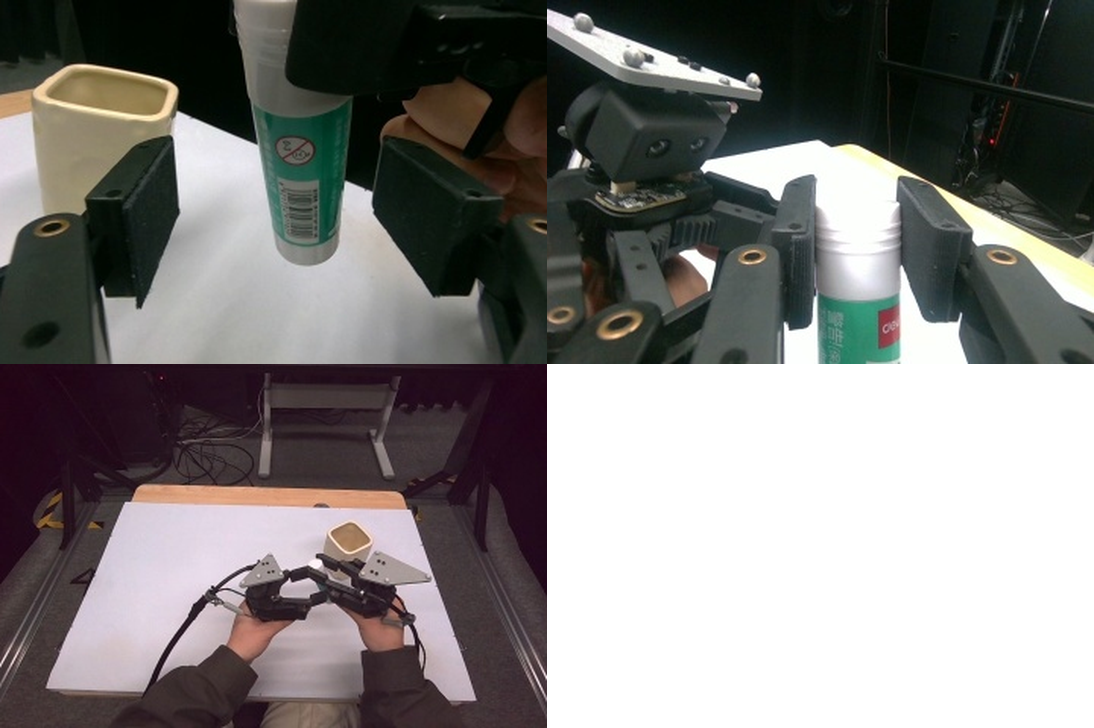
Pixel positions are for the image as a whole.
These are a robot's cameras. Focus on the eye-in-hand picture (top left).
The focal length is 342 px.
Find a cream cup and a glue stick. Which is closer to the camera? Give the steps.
Cream cup: at (96, 133), depth ~ 19.9 cm
Glue stick: at (304, 176), depth ~ 9.5 cm
Comparison: 9.5 < 19.9
Closer to the camera: glue stick
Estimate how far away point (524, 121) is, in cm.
8.9
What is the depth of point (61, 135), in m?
0.199
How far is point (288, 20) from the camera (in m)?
0.067
